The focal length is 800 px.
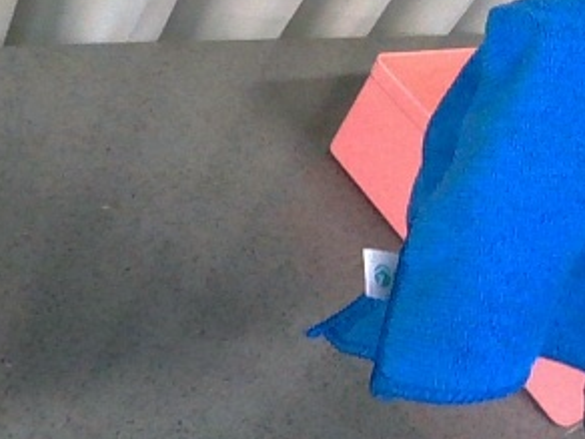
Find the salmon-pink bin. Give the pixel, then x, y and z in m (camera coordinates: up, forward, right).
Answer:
(391, 141), at (0.067, 0.698, 0.082)

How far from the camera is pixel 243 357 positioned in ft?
1.76

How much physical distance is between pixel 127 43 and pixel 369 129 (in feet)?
0.79

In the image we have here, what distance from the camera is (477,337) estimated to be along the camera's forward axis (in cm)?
34.3

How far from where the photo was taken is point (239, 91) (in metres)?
0.77

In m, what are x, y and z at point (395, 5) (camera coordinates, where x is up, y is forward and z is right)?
(0.264, 1.005, 0.125)

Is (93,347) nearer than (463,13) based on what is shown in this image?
Yes

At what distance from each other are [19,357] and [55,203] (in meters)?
0.14

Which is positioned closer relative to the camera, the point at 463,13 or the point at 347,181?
the point at 347,181

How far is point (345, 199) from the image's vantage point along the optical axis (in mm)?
725

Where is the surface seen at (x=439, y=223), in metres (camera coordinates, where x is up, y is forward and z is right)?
(-0.001, 0.341, 0.059)

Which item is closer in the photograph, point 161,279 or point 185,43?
point 161,279

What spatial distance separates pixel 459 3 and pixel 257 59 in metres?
0.33

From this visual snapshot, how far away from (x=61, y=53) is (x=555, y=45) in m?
0.47

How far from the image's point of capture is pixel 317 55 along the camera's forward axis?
2.948 ft

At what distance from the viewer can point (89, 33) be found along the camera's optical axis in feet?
2.30

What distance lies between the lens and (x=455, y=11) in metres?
1.04

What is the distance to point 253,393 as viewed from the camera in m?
0.52

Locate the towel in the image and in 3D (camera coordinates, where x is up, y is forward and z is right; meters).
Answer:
(581, 215), at (0.002, 0.347, 0.118)
